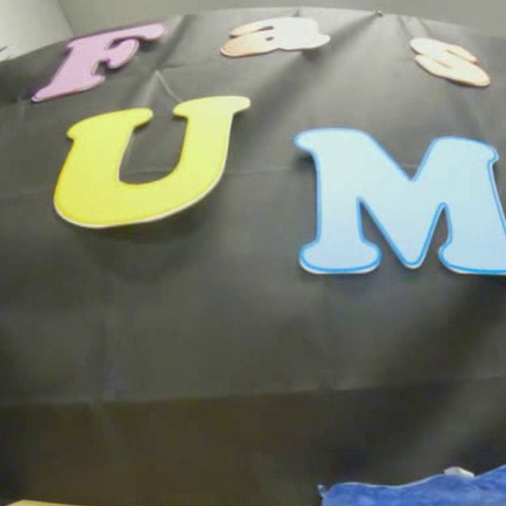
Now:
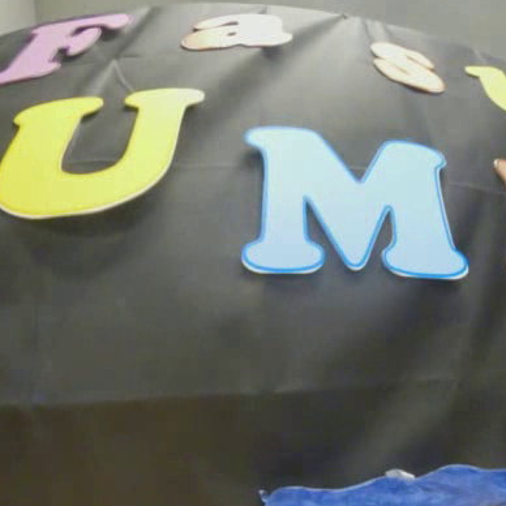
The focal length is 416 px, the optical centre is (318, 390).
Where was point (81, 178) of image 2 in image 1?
[138, 187]
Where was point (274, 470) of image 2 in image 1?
[335, 466]
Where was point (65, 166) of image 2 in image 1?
[122, 176]
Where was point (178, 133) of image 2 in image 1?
[228, 140]
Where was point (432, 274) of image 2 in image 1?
[490, 270]
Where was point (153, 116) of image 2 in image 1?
[202, 125]
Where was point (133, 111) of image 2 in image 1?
[183, 120]
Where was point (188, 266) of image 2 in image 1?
[247, 269]
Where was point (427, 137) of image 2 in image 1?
[477, 132]
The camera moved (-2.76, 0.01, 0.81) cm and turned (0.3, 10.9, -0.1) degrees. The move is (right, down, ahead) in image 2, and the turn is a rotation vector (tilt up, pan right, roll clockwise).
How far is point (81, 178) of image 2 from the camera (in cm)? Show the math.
In image 1: (138, 187)
Lens distortion: too large to triangulate
Depth ≈ 47.5 cm
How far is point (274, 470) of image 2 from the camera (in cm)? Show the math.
In image 1: (335, 466)
Lens distortion: too large to triangulate
Depth ≈ 58.4 cm
